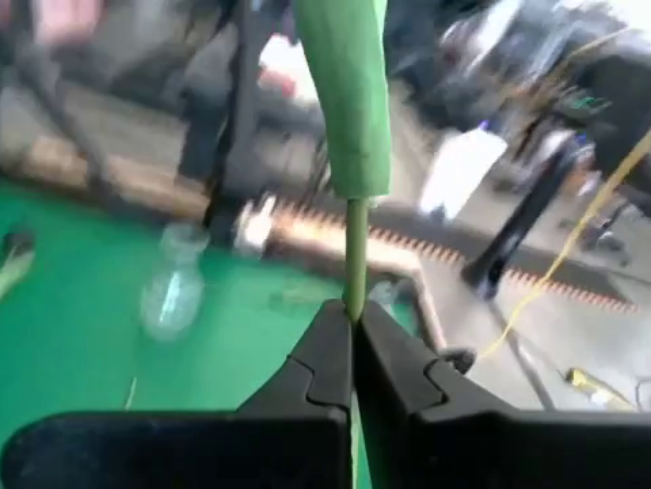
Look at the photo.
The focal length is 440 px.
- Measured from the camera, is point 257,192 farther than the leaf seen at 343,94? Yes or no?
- Yes.
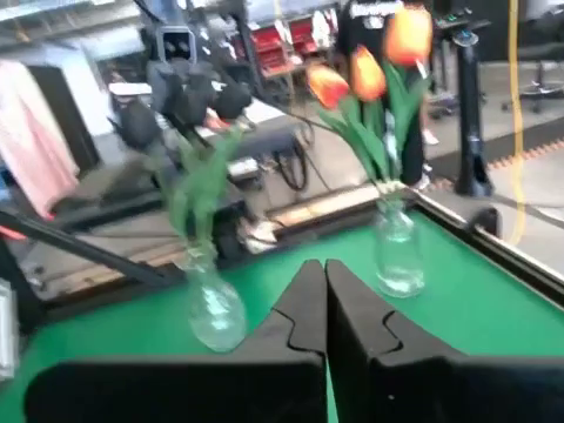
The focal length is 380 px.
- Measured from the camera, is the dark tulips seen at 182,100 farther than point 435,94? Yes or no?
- No.
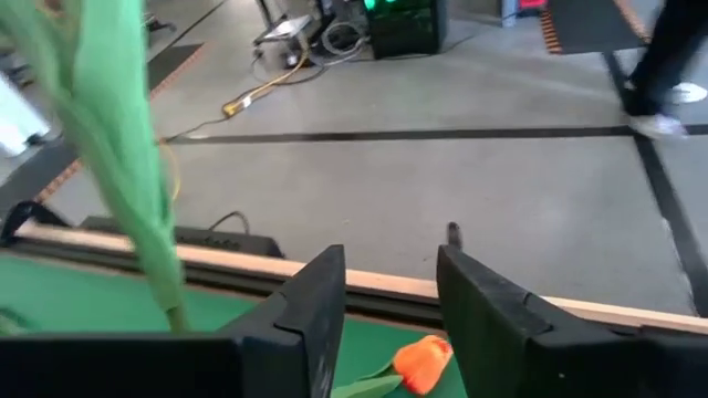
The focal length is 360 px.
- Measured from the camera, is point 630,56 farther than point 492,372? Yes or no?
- Yes.
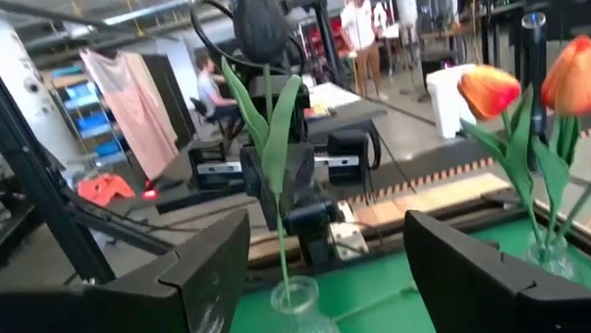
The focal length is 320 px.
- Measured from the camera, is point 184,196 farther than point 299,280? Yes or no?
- Yes.
